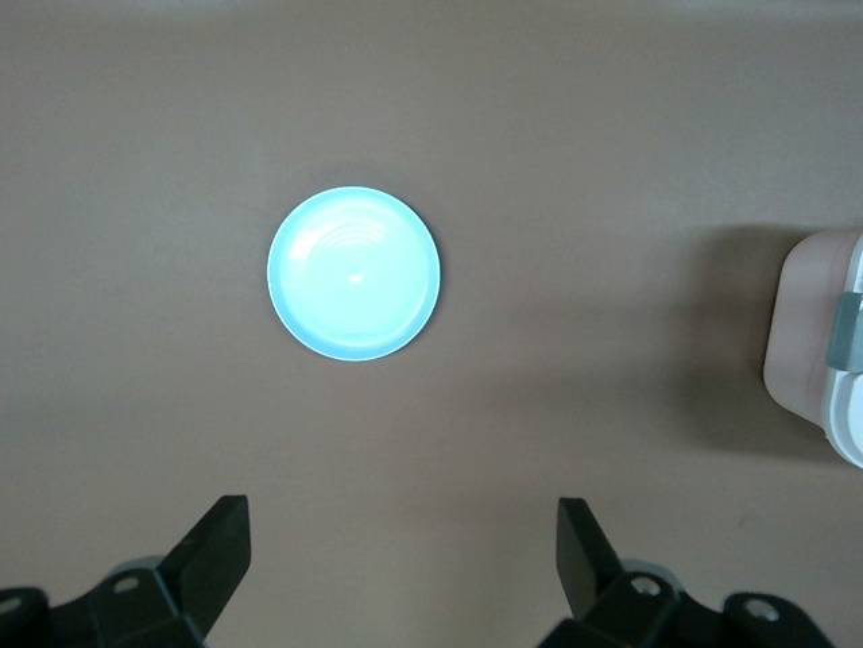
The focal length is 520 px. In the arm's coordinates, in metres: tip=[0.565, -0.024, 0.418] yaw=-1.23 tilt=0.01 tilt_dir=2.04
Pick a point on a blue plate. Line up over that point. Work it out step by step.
Blue plate: pixel (352, 273)
Going straight down, the gripper lands at: (430, 351)
Error right in the picture ≈ -0.083 m
Error up in the picture ≈ 0.088 m
Picture right, in the arm's axes = (cos(yaw), sin(yaw)) = (cos(-1.23), sin(-1.23)) = (0.334, -0.942)
Picture up, in the arm's axes = (-sin(yaw), cos(yaw)) = (0.942, 0.334)
Move = error right × picture right + error up × picture up = -0.083 × (0.334, -0.942) + 0.088 × (0.942, 0.334) = (0.055, 0.108) m
Goal = tip + move = (0.565, -0.024) + (0.055, 0.108) = (0.620, 0.084) m
Length of the move = √(0.055² + 0.108²) = 0.121 m
Already lined up (within 0.02 m)? 0.121 ≥ 0.02, so no
